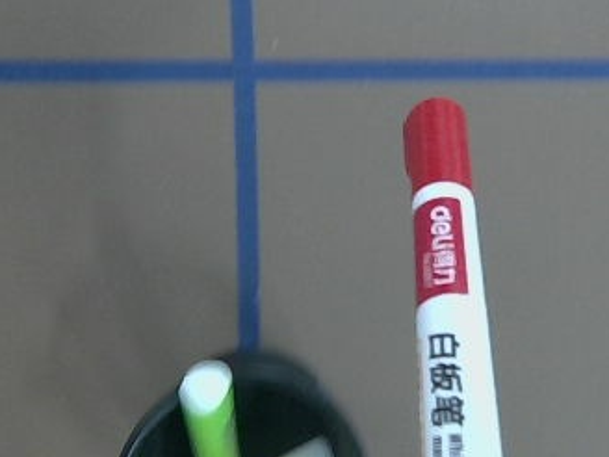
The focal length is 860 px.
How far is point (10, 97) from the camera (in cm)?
38.0
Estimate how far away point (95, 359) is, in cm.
38.3
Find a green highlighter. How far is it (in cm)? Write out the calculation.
Position in the image: (208, 400)
Opposite edges: (187, 429), (234, 424)
Apparent span = sqrt((234 - 187)^2 + (429 - 424)^2) = 47 px
Real span: about 1.7 cm
Depth = focal length * real span / apparent span = 860 * 1.7 / 47 = 31.1 cm
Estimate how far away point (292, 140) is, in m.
0.401
